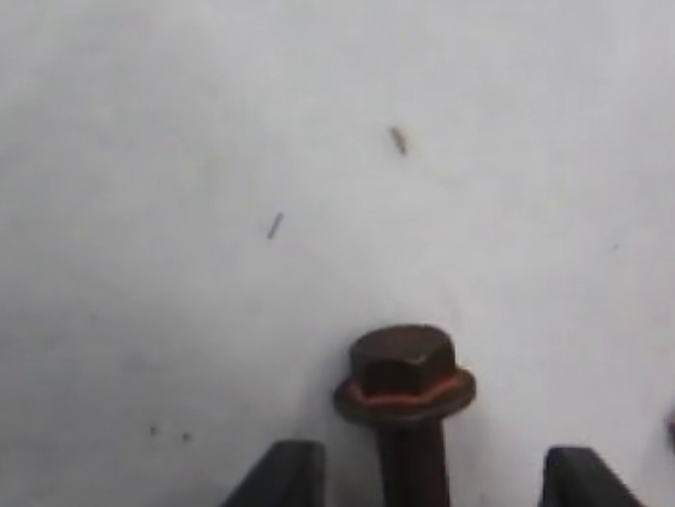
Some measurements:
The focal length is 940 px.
shallower of the spot at (x=18, y=140) and the spot at (x=471, y=73)	spot at (x=18, y=140)
shallower of the spot at (x=413, y=56) and the spot at (x=94, y=6)	spot at (x=94, y=6)
dist the spot at (x=413, y=56) to the spot at (x=262, y=242) (centimeters)	4
the spot at (x=94, y=6) → the spot at (x=18, y=140) length (centimeters)	2
camera depth of the spot at (x=368, y=33) (centimeters)	14
the spot at (x=130, y=230) depth from viewpoint (centimeters)	13
